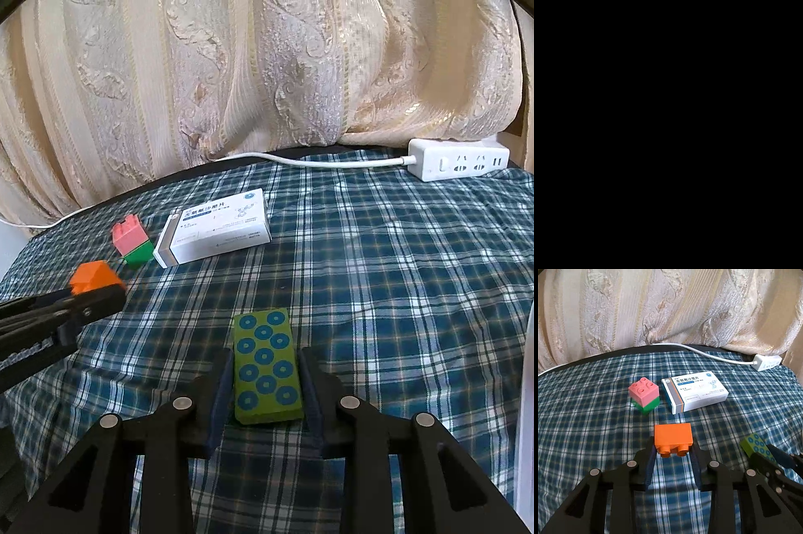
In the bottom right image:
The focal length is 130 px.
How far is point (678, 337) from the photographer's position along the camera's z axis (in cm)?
32.0

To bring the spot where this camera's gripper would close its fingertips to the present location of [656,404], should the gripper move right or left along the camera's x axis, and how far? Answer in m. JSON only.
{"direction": "left", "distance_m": 0.023}

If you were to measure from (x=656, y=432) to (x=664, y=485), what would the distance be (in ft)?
0.235

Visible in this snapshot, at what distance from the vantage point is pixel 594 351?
31.0 cm

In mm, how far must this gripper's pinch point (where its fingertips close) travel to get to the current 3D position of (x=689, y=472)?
48

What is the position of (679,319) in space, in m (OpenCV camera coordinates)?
(0.020, -0.201, 0.260)

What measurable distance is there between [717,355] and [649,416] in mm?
265

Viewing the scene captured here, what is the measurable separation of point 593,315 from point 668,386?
27.5cm

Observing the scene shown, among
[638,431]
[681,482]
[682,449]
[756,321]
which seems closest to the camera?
[682,449]

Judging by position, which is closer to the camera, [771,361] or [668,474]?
[668,474]

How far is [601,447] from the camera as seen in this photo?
146 millimetres

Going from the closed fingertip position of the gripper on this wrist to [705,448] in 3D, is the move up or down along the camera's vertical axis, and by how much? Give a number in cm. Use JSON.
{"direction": "down", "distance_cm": 2.0}

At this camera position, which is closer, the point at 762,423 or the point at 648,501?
the point at 648,501

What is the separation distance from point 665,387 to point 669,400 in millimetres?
26

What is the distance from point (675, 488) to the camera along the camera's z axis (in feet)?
0.385

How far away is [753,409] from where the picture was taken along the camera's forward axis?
0.646ft

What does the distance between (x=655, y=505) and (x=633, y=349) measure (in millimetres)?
351

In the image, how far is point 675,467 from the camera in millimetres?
135

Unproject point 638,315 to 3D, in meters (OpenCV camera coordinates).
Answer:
(-0.080, -0.212, 0.252)

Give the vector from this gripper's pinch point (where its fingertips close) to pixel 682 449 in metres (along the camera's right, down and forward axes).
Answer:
(0.008, -0.003, -0.035)

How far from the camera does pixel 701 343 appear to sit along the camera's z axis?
0.324 m

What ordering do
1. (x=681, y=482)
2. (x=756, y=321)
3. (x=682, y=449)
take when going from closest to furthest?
(x=682, y=449) → (x=681, y=482) → (x=756, y=321)

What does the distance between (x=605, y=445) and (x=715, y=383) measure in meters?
0.199

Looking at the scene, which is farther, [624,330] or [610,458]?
[624,330]

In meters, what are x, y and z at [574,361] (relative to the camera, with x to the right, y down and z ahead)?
(-0.313, -0.137, 0.309)

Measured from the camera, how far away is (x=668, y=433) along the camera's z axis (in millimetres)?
100

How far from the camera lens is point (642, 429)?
0.168 m
